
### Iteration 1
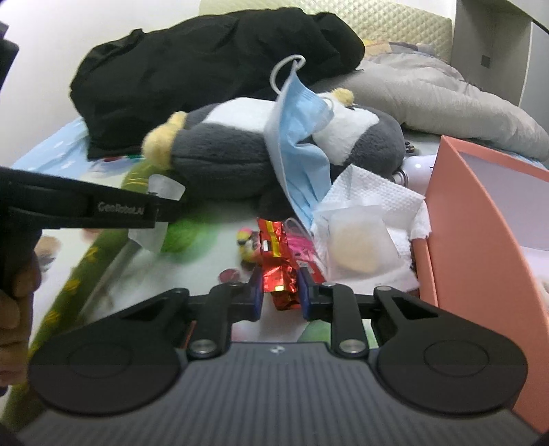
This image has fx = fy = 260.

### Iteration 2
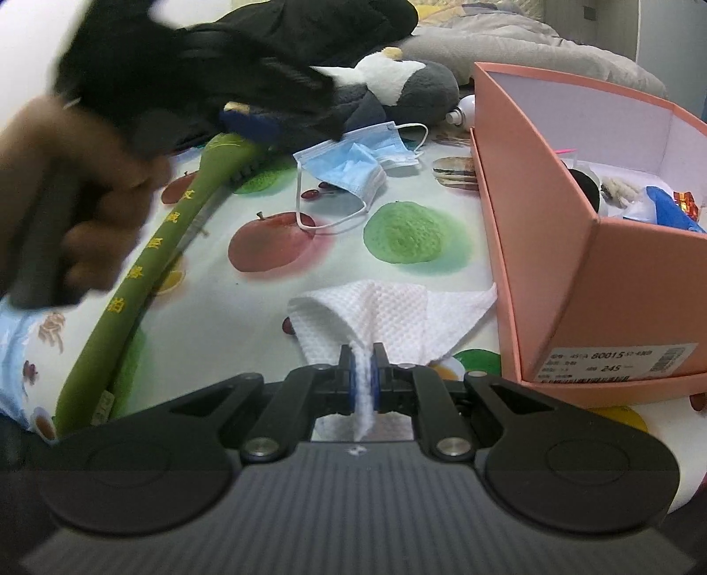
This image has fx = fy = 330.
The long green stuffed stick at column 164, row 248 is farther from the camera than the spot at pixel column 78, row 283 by one hundred fifty-three millimetres.
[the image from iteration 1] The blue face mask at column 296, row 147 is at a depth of two hundred twenty-nine millimetres.
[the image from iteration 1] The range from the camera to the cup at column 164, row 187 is one hundred ninety-five millimetres.
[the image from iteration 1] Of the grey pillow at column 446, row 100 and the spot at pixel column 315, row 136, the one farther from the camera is the grey pillow at column 446, row 100.
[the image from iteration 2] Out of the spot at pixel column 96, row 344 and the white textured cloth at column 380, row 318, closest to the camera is the white textured cloth at column 380, row 318.
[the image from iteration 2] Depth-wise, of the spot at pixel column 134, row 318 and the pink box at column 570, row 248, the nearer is the pink box at column 570, row 248.
